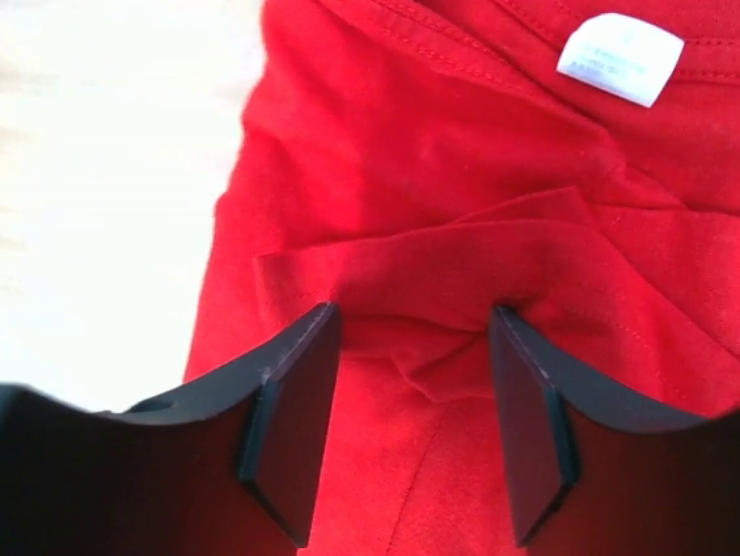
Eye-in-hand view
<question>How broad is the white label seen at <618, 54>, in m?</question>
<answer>0.018 metres</answer>
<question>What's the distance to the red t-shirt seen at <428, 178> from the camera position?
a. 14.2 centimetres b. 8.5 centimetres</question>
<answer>a</answer>
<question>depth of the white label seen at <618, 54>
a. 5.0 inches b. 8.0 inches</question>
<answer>a</answer>
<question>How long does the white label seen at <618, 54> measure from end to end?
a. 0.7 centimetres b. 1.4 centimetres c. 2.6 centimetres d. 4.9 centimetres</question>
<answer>c</answer>
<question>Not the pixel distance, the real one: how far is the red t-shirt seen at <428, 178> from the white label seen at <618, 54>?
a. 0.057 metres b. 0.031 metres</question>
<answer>a</answer>
